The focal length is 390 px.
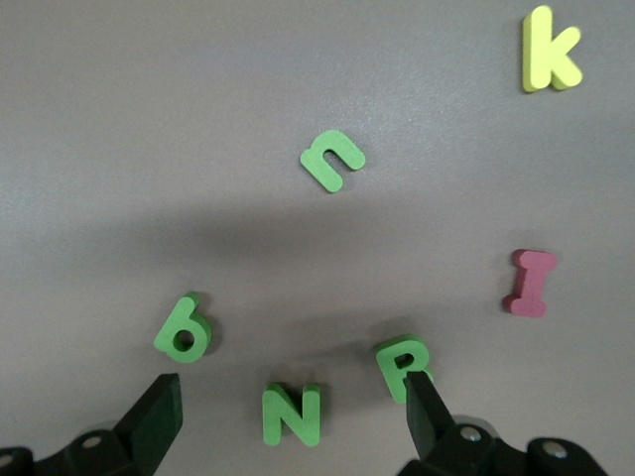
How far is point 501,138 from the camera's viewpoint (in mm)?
177

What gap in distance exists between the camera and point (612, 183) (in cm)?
17.9

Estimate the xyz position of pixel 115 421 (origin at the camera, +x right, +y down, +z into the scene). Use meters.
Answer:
(-0.110, 0.098, 0.204)

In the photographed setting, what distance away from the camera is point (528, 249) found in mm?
185

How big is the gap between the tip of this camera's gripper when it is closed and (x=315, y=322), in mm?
35

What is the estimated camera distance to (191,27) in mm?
173

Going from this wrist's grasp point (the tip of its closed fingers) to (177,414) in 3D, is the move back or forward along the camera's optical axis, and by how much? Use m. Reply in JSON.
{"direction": "back", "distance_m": 0.019}

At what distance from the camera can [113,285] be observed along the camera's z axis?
0.192m

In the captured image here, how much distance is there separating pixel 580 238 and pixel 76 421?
27.6 cm

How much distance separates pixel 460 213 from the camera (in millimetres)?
183

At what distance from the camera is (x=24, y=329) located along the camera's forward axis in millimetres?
197

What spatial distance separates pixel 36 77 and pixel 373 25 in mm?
158

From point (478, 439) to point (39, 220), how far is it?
0.691 ft

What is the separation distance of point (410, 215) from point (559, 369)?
11.2 centimetres

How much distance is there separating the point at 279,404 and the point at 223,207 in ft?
0.337

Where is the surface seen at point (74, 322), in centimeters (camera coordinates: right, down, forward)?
(-12.6, 4.3, 19.6)

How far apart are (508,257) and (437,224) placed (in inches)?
1.53

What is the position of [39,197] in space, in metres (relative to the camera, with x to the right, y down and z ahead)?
(-0.137, -0.021, 0.187)

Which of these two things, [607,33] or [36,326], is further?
[36,326]

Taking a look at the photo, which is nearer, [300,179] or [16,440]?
[300,179]

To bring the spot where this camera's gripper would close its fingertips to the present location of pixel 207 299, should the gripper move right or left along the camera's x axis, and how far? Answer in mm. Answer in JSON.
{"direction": "left", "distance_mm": 45}

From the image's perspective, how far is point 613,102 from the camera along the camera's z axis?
174 mm

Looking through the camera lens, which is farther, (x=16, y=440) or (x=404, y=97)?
(x=16, y=440)

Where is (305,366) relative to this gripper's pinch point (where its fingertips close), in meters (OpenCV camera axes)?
(0.003, 0.005, 0.033)

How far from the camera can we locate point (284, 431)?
0.669 ft
